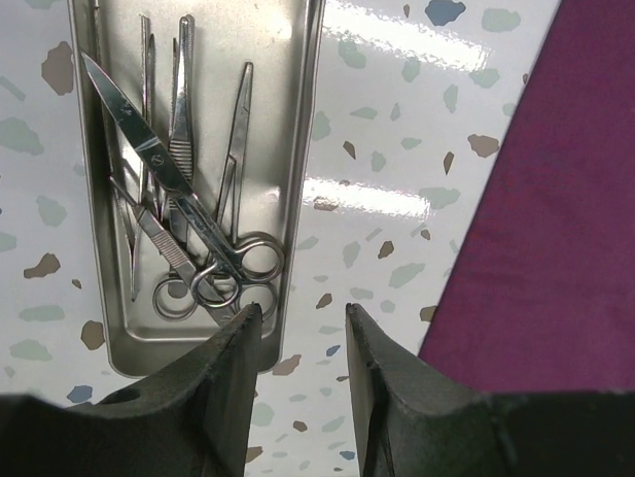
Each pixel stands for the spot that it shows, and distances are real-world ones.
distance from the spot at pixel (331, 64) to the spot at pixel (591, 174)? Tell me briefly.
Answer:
Around 174 mm.
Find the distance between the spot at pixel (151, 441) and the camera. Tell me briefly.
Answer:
Depth: 50 mm.
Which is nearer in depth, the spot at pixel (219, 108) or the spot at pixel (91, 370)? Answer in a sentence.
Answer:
It looks like the spot at pixel (219, 108) is nearer.
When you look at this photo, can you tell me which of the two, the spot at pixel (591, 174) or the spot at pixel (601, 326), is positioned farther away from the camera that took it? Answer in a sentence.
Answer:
The spot at pixel (601, 326) is further away.
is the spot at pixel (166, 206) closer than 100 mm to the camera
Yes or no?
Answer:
No
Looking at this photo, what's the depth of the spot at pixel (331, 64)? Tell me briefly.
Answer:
Roughly 186 mm.
